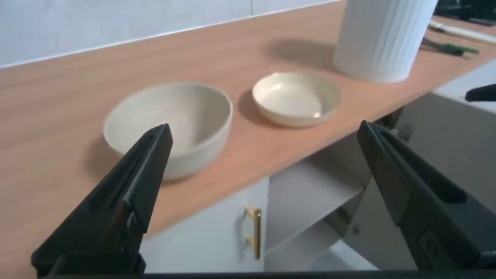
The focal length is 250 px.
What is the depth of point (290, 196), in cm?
76.9
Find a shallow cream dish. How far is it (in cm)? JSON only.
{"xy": [295, 98], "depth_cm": 45.1}
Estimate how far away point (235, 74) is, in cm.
52.0
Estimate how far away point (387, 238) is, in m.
0.782
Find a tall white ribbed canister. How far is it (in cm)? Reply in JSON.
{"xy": [384, 35], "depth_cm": 44.5}
